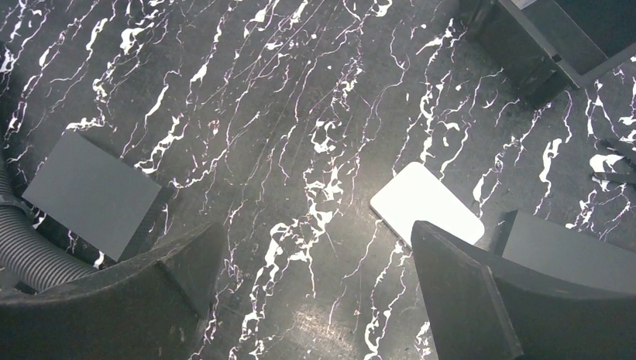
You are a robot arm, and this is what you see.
distance camera to the spot at x=629, y=21 (cm)	33.5
more remote of the spot at x=217, y=326 and the spot at x=87, y=30	spot at x=87, y=30
the spot at x=589, y=54 camera depth (cm)	37.5
